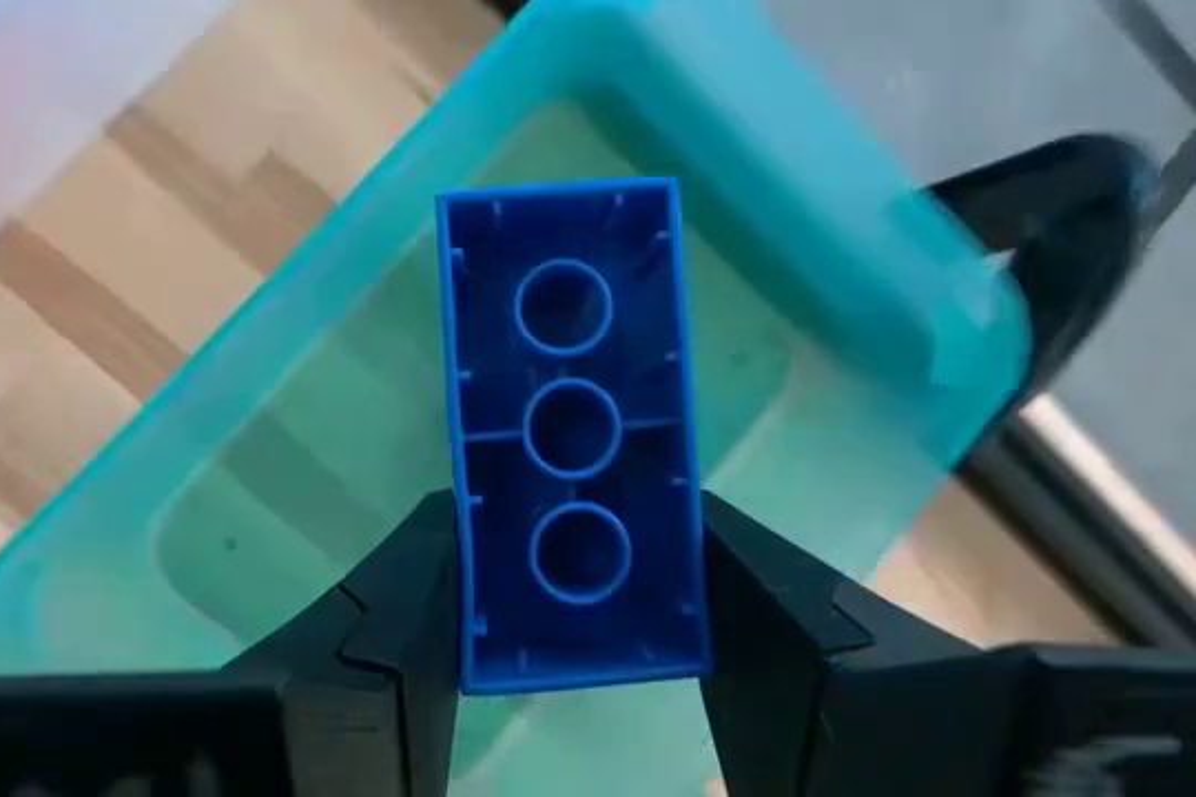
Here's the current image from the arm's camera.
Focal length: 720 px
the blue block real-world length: 63 mm
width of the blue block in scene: 30 mm
